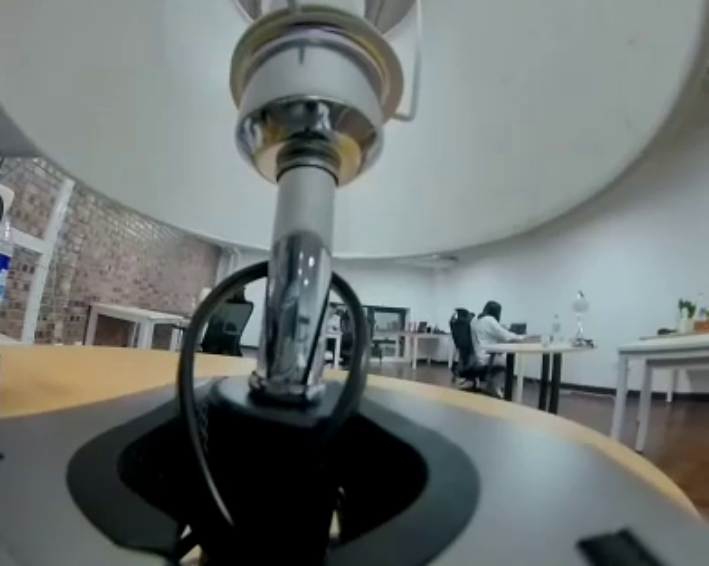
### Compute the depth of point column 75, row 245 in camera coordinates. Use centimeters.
126.3 centimeters

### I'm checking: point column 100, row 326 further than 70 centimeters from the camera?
yes

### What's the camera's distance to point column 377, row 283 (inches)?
232.1 inches

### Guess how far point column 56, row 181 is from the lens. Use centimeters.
96.9 centimeters

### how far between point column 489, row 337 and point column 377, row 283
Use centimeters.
297.7 centimeters

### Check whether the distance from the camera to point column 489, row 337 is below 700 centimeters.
yes

